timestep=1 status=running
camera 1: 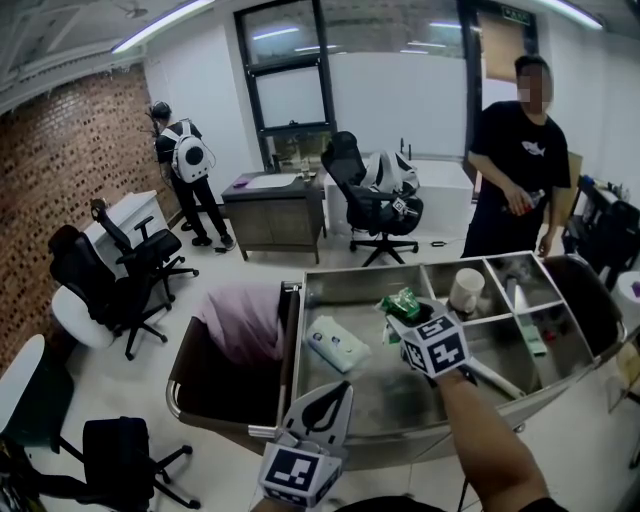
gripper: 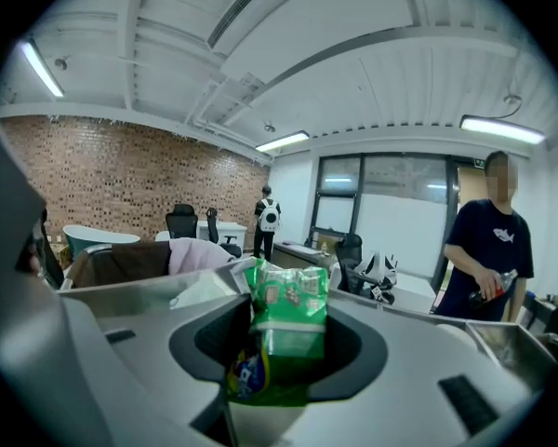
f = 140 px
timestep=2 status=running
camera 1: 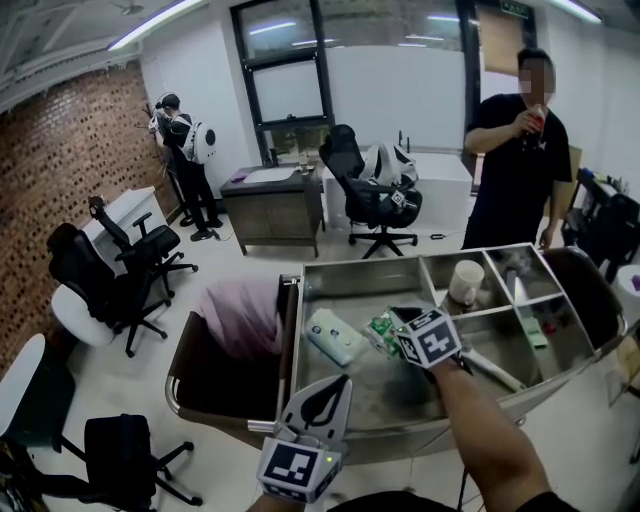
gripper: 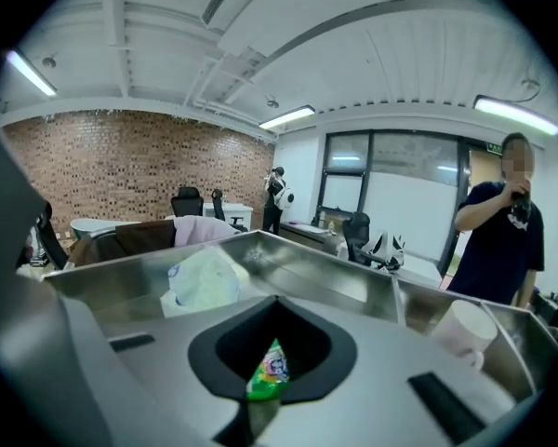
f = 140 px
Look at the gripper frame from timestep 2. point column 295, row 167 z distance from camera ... 3.22 m
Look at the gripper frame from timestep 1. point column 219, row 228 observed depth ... 3.00 m
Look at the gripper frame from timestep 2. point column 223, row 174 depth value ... 3.11 m
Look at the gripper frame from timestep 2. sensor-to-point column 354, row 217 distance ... 1.51 m
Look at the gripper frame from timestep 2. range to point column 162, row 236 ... 0.44 m
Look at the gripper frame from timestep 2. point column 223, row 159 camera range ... 2.99 m
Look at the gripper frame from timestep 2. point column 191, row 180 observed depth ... 2.66 m
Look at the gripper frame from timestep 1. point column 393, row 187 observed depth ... 2.13 m
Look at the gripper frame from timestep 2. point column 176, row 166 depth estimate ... 2.38 m
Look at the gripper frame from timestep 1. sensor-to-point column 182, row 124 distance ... 2.15 m
